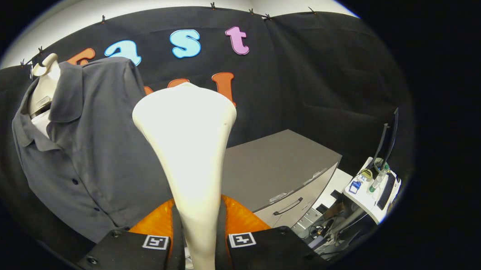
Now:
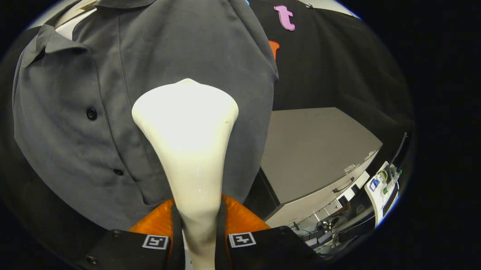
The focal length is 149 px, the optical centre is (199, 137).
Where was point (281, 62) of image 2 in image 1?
[237, 92]
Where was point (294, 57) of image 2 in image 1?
[250, 82]
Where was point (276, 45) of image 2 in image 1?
[230, 76]
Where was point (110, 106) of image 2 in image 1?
[83, 178]
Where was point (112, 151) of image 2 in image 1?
[90, 199]
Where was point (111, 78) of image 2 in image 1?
[79, 165]
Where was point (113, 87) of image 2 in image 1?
[81, 169]
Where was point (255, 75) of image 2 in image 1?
[149, 155]
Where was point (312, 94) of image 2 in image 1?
[277, 113]
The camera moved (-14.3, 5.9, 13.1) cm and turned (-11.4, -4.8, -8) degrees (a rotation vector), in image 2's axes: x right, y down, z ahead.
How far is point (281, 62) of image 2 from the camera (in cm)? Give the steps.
In image 1: (237, 92)
Lens distortion: too large to triangulate
Depth: about 85.0 cm
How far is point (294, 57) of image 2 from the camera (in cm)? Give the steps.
In image 1: (250, 82)
Lens distortion: too large to triangulate
Depth: about 82.5 cm
